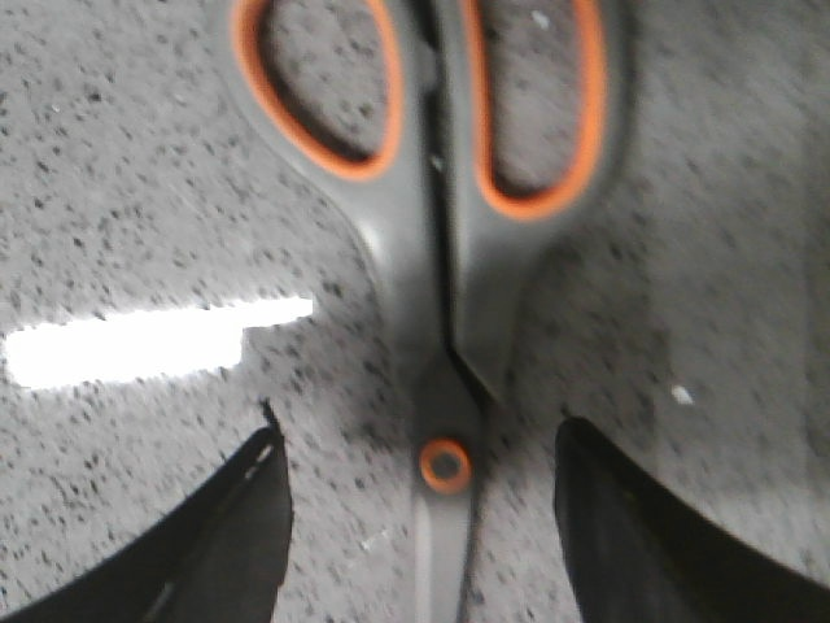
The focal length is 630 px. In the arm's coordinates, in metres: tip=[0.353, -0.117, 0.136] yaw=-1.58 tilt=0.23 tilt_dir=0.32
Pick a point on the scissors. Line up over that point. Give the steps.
Scissors: pixel (454, 245)
Going straight down, the gripper lands at: (429, 429)
Offset right in the picture ≈ 0.006 m
Offset up in the picture ≈ 0.040 m
Picture right, in the arm's axes = (cos(yaw), sin(yaw)) = (cos(-1.58), sin(-1.58)) = (-0.009, -1.000)
Picture up, in the arm's axes = (-sin(yaw), cos(yaw)) = (1.000, -0.009)
Move = offset right · picture right + offset up · picture up = 0.006 · (-0.009, -1.000) + 0.040 · (1.000, -0.009) = (0.040, -0.006) m
Goal = tip + move = (0.353, -0.117) + (0.040, -0.006) = (0.393, -0.123) m
Length of the move = √(0.040² + (-0.006)²) = 0.040 m
Lined up to begin with (within 0.02 m)? 0.040 ≥ 0.02, so no
